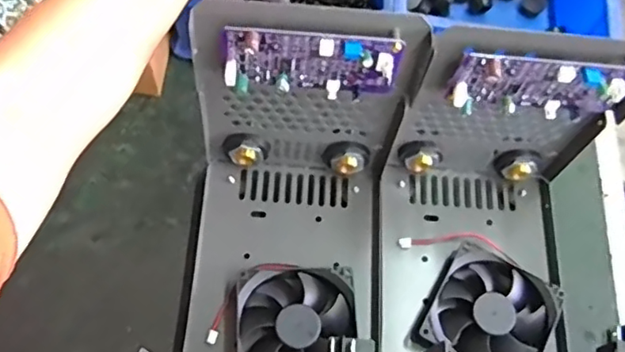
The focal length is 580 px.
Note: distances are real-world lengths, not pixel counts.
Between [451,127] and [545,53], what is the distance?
0.366ft

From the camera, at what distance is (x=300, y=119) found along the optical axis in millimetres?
464

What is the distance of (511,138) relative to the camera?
19.16 inches

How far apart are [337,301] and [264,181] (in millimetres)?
130

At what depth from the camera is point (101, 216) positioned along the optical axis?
0.498 m

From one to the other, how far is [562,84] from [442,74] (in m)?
0.076

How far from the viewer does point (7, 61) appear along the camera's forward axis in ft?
1.066

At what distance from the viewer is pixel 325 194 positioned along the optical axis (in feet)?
1.679

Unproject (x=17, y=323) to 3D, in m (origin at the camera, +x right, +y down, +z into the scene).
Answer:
(-0.234, 0.116, 0.447)

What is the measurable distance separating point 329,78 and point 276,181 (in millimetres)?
146

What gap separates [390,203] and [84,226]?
265 mm

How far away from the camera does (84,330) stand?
0.450 m

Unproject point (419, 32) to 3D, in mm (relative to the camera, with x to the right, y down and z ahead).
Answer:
(67, -89, 378)

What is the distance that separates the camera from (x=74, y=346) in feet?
1.454

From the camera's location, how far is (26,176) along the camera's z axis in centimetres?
33.2

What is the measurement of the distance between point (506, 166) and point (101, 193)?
0.353 m

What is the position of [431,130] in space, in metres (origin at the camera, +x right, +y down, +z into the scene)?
(0.096, -0.036, 0.480)

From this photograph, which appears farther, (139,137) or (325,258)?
(139,137)

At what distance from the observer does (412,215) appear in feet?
1.671

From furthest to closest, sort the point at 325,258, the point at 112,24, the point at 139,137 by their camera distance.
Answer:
the point at 139,137
the point at 325,258
the point at 112,24

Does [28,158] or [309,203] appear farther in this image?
[309,203]

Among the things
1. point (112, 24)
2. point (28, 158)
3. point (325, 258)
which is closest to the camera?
point (28, 158)

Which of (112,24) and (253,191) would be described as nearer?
(112,24)
